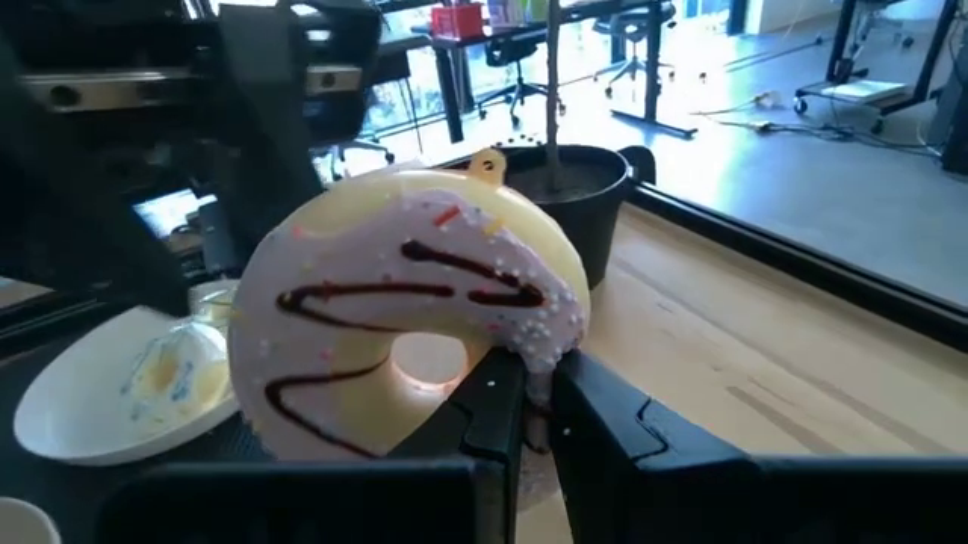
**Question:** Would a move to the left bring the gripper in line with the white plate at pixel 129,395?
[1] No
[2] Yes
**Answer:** [2] Yes

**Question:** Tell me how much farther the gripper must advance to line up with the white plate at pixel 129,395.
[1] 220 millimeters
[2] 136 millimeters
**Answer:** [1] 220 millimeters

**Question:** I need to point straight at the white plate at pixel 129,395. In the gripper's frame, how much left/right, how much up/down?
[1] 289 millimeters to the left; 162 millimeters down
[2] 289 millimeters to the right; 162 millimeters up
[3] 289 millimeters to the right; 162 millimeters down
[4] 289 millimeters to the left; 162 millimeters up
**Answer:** [1] 289 millimeters to the left; 162 millimeters down

